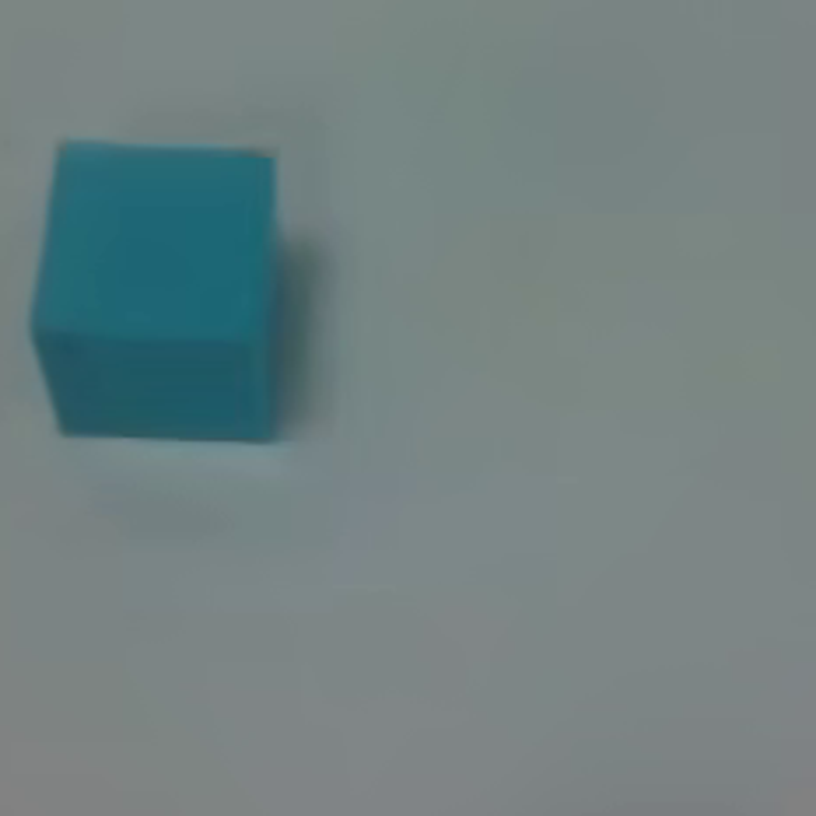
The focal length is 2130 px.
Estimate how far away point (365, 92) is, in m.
0.444
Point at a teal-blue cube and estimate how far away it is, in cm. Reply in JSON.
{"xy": [159, 271], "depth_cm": 37.7}
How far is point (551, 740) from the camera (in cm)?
35.8
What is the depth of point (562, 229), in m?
0.421
